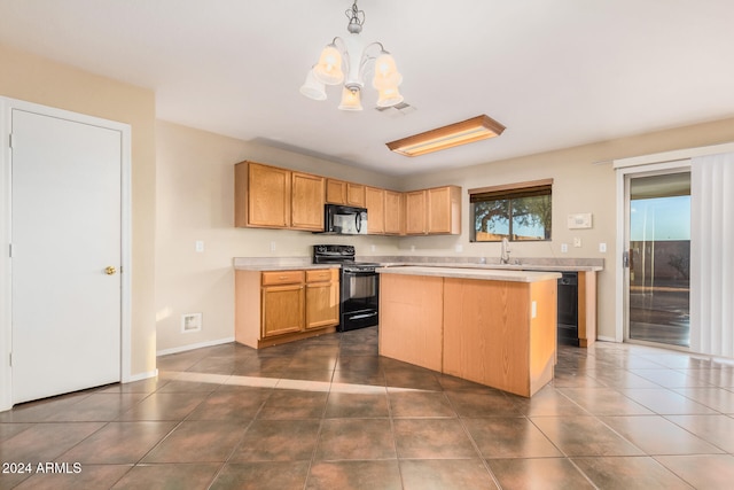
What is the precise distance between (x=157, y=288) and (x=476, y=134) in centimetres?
368

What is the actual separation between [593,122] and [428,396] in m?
3.27

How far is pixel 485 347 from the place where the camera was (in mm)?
2695

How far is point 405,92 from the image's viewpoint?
296 cm

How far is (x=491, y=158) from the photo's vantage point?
5098 millimetres

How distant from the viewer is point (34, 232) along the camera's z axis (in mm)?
2424

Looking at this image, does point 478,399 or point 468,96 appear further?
point 468,96

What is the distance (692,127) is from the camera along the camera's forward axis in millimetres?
3666

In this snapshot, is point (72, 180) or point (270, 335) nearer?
point (72, 180)

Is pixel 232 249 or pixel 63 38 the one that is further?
pixel 232 249

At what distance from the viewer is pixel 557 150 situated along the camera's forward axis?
4605 millimetres

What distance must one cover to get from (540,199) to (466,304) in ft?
9.51

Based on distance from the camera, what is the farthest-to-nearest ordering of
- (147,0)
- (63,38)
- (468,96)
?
(468,96) > (63,38) > (147,0)

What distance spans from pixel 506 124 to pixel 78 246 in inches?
159

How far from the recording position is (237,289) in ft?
13.5

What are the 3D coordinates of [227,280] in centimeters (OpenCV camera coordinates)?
(-166, 42, 411)

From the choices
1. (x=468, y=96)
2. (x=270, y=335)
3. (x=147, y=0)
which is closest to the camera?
(x=147, y=0)

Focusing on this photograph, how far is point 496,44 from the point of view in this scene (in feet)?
7.41

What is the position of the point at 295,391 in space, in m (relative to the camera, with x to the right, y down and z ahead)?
(-0.54, 1.10, 2.59)

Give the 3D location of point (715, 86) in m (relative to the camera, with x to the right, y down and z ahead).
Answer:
(2.84, -1.29, 2.82)

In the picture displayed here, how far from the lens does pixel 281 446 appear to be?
72.9 inches

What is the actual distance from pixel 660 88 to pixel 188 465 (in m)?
4.24

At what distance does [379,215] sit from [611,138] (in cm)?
321
